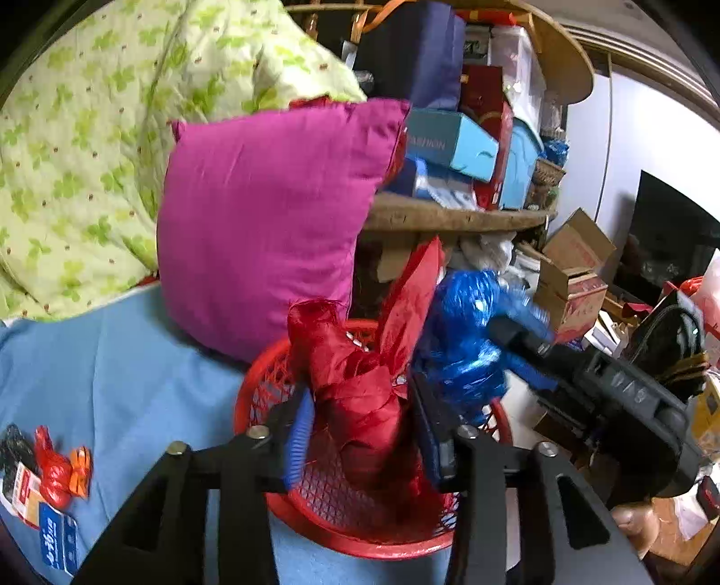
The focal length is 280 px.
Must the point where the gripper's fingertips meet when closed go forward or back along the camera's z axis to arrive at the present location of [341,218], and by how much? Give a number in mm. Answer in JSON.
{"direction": "forward", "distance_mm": 130}

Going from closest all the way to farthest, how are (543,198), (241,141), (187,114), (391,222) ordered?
(241,141) < (391,222) < (187,114) < (543,198)

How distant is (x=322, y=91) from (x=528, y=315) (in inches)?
21.43

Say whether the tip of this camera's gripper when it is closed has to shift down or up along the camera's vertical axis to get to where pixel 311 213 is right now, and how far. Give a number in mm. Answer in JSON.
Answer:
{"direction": "up", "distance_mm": 129}

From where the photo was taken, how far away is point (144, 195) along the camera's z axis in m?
0.598

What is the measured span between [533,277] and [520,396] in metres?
0.734

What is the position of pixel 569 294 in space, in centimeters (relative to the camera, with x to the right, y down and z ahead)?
(101.1, -7.3, 105.3)

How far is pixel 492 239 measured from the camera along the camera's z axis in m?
0.992

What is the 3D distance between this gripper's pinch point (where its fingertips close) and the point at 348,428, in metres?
0.036

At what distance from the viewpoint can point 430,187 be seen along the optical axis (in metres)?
0.475

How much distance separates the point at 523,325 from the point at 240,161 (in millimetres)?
315

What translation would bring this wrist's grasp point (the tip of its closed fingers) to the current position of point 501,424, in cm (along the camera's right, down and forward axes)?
(13.4, 7.3, 8.8)

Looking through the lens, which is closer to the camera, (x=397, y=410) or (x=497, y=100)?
(x=397, y=410)

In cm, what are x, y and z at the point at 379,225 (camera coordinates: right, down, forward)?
(2.7, -11.4, 36.4)

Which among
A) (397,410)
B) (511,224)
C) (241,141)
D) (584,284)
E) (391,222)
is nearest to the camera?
(397,410)

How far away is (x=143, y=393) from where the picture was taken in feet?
0.997

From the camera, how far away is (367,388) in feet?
0.336

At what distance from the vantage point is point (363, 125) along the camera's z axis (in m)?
0.226

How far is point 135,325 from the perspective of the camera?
0.442m

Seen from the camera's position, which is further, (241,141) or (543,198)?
(543,198)

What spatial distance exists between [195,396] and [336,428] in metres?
0.332

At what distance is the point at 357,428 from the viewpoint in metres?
0.095

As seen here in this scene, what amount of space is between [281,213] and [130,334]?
43.9 centimetres

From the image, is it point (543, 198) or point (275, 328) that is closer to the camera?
point (275, 328)

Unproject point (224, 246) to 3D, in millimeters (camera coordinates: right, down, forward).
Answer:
(-154, -72, 283)

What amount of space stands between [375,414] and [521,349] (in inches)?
3.93

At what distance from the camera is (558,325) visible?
1.136 m
